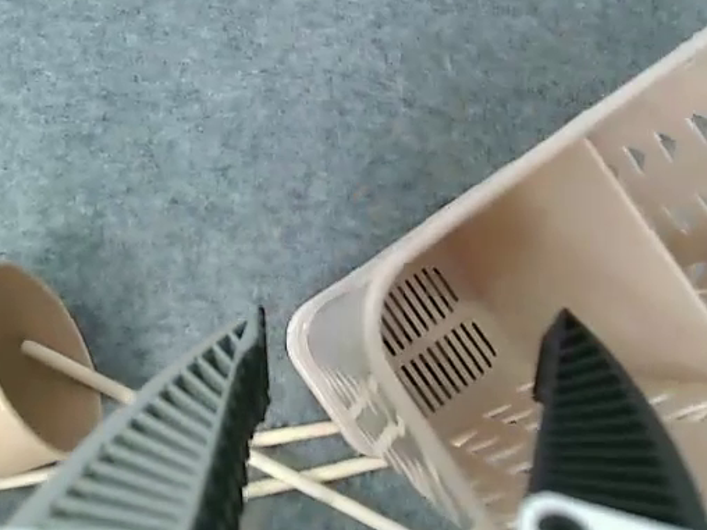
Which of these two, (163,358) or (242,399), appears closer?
(242,399)

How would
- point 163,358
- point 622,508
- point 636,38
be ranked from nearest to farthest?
point 622,508 → point 163,358 → point 636,38

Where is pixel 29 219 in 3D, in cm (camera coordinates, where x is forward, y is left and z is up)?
(25.7, 13.4, 1.9)

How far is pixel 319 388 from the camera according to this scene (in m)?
0.246

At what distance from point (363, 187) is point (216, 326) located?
0.090 meters

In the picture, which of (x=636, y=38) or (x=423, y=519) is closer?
(x=423, y=519)

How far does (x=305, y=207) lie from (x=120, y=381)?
106mm

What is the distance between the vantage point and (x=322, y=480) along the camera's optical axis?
26.4 cm

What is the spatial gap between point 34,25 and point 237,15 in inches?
3.51

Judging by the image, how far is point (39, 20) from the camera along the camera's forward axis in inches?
10.76

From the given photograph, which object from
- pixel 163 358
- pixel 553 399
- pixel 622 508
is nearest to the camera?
pixel 622 508

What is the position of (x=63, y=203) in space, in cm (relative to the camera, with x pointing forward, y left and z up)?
(26.1, 12.2, 2.6)

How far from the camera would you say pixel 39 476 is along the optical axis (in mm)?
244

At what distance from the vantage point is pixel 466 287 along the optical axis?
28.9cm

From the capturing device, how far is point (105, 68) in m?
0.274

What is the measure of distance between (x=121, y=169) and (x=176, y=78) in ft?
0.158

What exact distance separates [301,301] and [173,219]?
0.065 m

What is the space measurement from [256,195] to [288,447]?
0.356 ft

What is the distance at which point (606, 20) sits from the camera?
32.9cm

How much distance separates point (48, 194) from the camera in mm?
260

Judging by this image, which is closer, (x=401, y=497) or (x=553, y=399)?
(x=553, y=399)

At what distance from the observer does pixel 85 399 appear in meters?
0.250

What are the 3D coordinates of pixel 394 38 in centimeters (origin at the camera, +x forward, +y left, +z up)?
(30.5, -2.0, 11.0)
